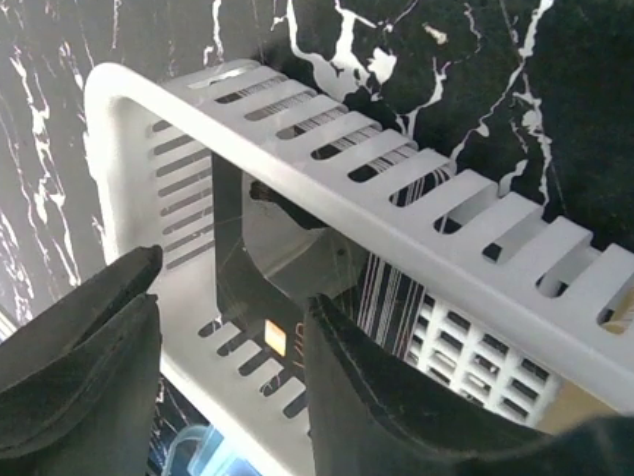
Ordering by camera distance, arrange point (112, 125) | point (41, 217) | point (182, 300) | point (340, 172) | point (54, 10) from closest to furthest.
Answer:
point (340, 172), point (112, 125), point (182, 300), point (54, 10), point (41, 217)

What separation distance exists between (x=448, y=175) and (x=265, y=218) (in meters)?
0.06

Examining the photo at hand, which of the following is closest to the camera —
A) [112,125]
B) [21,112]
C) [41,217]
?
[112,125]

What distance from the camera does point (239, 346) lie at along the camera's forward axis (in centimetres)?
20.4

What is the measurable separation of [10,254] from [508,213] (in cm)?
41.2

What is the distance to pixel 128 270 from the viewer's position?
0.553 ft

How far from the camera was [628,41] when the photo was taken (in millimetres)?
105

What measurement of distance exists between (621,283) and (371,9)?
0.232 ft

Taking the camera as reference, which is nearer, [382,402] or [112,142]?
[382,402]

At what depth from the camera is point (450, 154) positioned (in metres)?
0.14

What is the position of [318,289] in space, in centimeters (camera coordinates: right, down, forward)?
(0.0, 1.3, 16.8)

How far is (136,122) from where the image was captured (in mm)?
146

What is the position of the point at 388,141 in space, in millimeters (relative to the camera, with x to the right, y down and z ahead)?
(15, -21, 138)

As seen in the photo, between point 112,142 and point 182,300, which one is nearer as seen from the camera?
point 112,142

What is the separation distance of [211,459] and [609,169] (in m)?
0.25

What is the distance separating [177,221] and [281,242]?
3.1 centimetres

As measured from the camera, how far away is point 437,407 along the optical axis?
84 mm

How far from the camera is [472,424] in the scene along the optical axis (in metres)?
0.08

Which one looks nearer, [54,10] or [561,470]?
[561,470]

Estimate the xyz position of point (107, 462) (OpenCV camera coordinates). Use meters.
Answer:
(-0.028, 0.030, 0.083)

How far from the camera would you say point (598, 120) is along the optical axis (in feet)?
0.37

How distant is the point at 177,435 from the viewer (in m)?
0.34

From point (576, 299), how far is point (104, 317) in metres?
0.11
